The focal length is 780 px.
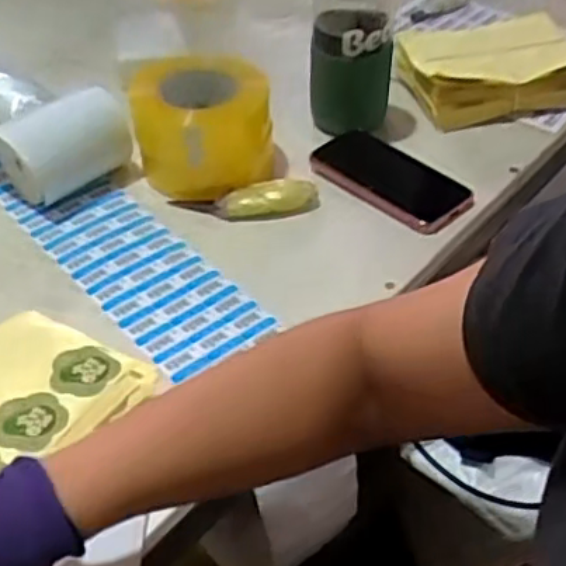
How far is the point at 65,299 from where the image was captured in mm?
683

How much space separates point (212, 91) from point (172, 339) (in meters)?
0.31

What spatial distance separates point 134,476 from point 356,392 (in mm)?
135

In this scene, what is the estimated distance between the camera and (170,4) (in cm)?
105.3

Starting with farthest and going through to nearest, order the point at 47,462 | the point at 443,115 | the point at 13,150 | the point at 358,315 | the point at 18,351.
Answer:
the point at 443,115 → the point at 13,150 → the point at 18,351 → the point at 358,315 → the point at 47,462

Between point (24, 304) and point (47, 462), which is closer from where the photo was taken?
point (47, 462)

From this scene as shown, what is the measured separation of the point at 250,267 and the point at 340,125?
0.23 meters

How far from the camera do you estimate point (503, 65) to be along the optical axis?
35.30 inches

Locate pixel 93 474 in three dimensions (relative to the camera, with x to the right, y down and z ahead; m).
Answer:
(-0.103, 0.104, 0.418)

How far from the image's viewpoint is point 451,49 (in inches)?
35.17

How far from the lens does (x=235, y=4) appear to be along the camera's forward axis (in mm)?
1066

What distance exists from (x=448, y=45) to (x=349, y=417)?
0.58 m

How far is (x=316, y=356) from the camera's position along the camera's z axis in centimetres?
45.8

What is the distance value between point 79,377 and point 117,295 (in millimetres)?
108

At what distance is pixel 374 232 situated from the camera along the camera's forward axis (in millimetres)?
754

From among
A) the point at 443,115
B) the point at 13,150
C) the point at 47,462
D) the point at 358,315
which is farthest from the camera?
the point at 443,115

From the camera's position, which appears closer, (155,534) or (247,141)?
(155,534)

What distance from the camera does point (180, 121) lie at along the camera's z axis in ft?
2.36

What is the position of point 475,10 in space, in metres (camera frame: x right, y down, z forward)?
(0.249, -0.352, 1.039)

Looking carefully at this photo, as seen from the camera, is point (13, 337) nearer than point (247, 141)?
Yes

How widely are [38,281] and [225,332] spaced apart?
0.18 meters

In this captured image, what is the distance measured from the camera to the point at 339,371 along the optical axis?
454mm

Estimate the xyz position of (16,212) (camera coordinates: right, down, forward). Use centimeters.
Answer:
(-26.7, -7.0, 77.8)
